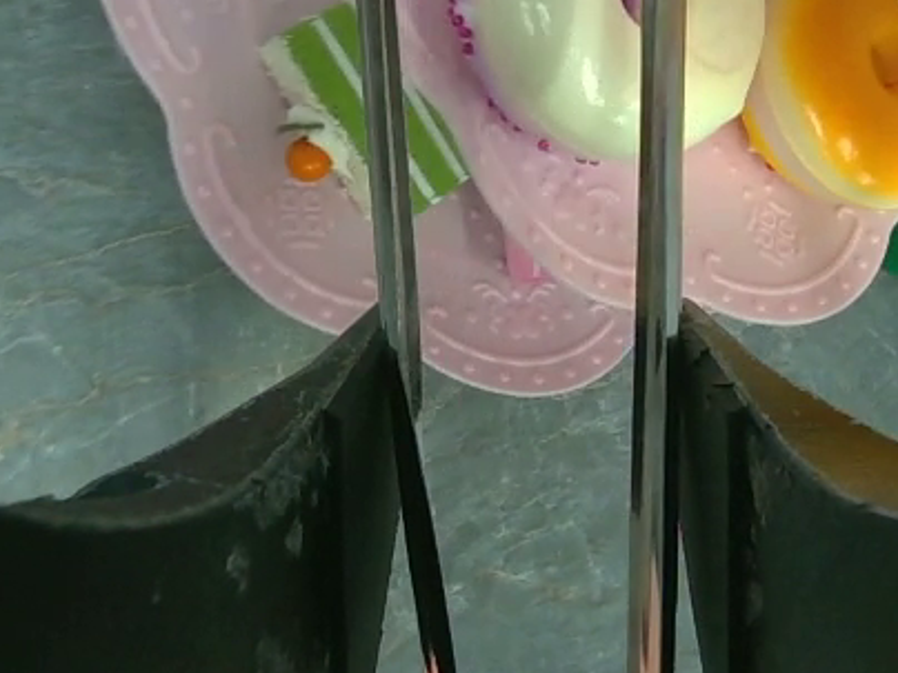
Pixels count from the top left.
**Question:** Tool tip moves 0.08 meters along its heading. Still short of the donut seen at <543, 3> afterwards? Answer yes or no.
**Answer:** no

